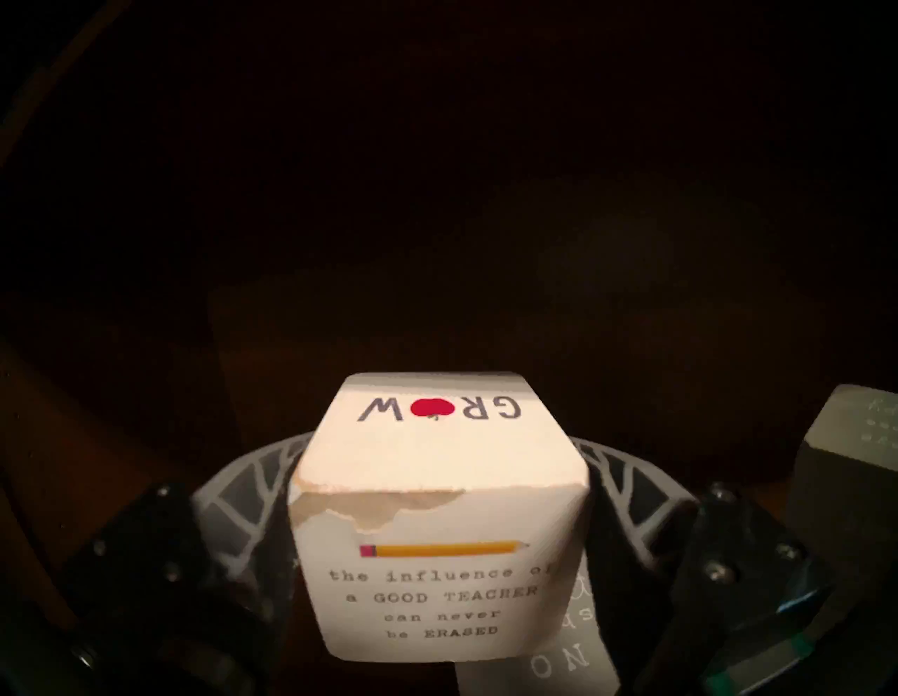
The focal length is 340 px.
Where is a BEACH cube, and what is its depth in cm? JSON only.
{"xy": [558, 666], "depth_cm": 10.1}
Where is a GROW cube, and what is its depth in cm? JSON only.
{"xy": [436, 515], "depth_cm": 7.6}
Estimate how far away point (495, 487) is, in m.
0.075
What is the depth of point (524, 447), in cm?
8.8
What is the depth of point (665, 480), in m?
0.074
